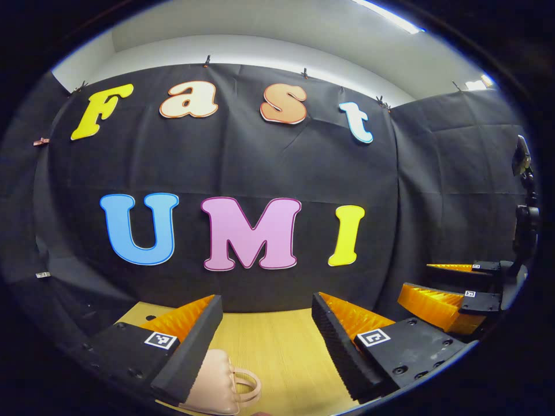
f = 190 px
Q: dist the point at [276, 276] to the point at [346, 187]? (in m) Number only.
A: 0.48
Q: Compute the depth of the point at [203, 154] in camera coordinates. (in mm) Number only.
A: 584
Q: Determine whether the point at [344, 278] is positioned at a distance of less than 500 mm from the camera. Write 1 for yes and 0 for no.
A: 0
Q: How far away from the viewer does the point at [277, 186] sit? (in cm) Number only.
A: 66
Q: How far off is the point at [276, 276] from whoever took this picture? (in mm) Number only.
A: 671
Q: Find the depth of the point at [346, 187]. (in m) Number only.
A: 0.69
